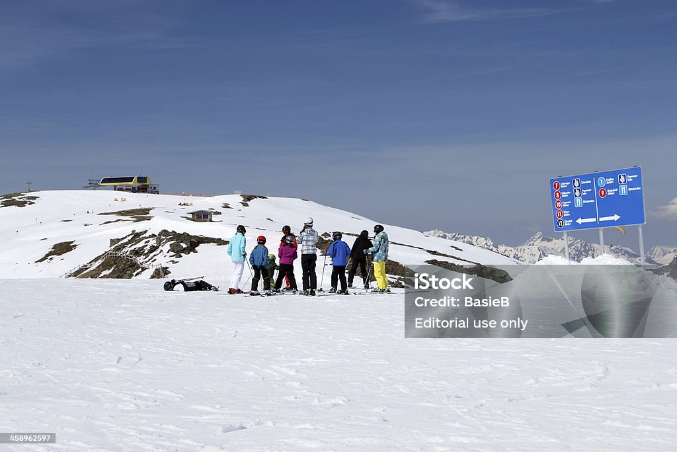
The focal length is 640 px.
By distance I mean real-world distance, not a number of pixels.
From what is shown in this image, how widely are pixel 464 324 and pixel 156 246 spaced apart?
4026 cm

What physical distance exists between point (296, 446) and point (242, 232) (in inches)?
499

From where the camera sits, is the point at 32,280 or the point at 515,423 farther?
the point at 32,280

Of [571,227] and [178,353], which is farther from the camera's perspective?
[571,227]

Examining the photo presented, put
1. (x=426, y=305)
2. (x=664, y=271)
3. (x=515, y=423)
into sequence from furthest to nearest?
(x=664, y=271)
(x=426, y=305)
(x=515, y=423)

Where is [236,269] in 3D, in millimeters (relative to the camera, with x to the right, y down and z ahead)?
(-2957, 1244, 18547)

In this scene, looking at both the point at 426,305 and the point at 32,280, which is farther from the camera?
the point at 32,280

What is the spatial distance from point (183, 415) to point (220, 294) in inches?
531

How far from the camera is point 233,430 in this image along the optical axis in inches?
224

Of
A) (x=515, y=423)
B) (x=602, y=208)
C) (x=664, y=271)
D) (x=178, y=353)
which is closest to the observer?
(x=515, y=423)

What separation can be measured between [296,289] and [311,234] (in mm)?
2737

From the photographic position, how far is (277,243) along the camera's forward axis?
1542 inches

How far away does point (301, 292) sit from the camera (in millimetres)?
19547

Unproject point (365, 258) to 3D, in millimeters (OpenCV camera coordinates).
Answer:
(860, 1016, 20094)

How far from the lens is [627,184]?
60.3 ft

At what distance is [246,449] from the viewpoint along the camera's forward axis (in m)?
5.16

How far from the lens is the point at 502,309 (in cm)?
1131

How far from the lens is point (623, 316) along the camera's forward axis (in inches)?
462

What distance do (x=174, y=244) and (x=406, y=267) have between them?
69.6 feet

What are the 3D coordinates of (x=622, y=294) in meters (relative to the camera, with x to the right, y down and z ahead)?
(5.71, 1.38, 12.88)

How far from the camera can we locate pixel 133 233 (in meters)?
54.9

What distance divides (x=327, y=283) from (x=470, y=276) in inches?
568

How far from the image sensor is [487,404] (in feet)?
21.6
